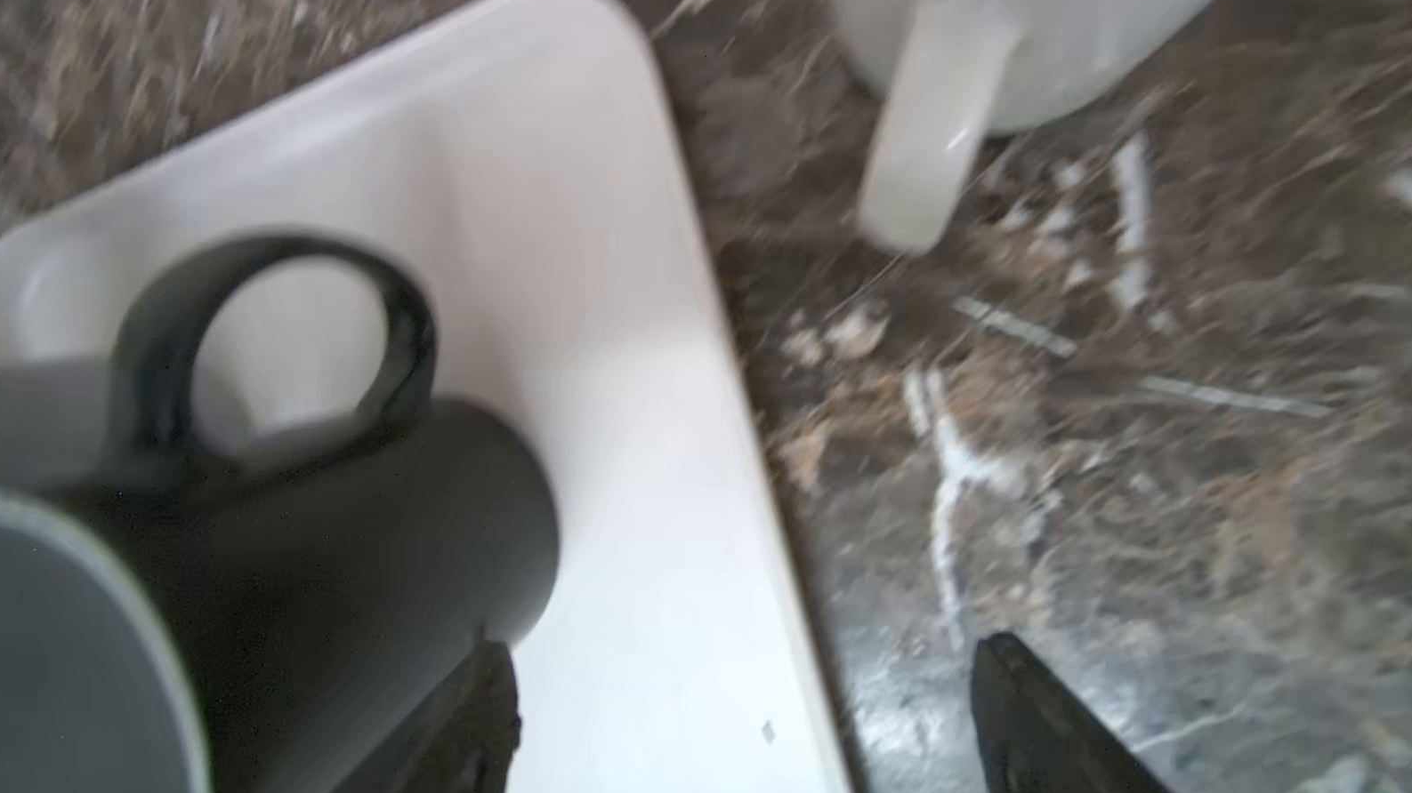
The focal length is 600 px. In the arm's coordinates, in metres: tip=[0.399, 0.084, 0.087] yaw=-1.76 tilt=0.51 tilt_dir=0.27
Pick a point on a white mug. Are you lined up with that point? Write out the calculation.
White mug: at (989, 25)
Spot straight below the gripper: (805, 520)
Error right in the picture: about 0.036 m
Error up in the picture: about 0.090 m
Picture right, in the arm's axes = (cos(yaw), sin(yaw)) = (cos(-1.76), sin(-1.76)) = (-0.188, -0.982)
Picture up, in the arm's axes = (-sin(yaw), cos(yaw)) = (0.982, -0.188)
Move = error right * picture right + error up * picture up = 0.036 * (-0.188, -0.982) + 0.090 * (0.982, -0.188) = (0.082, -0.052) m
Target = tip + move = (0.399, 0.084) + (0.082, -0.052) = (0.481, 0.032) m
Distance to move = sqrt(0.082^2 + (-0.052)^2) = 0.097 m
Lined up (within 0.02 m)? 0.097 >= 0.02, so no
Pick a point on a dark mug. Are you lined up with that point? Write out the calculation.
Dark mug: at (171, 651)
Spot straight below the gripper: (805, 520)
Error right in the picture: about -0.079 m
Error up in the picture: about 0.006 m (measured parallel to the ground, though from here the point appears below the landing spot)
Picture right, in the arm's axes = (cos(yaw), sin(yaw)) = (cos(-1.76), sin(-1.76)) = (-0.188, -0.982)
Picture up, in the arm's axes = (-sin(yaw), cos(yaw)) = (0.982, -0.188)
Move = error right * picture right + error up * picture up = -0.079 * (-0.188, -0.982) + 0.006 * (0.982, -0.188) = (0.021, 0.076) m
Target = tip + move = (0.399, 0.084) + (0.021, 0.076) = (0.420, 0.160) m
Distance to move = sqrt(0.021^2 + 0.076^2) = 0.079 m
Lined up (within 0.02 m)? 0.079 >= 0.02, so no
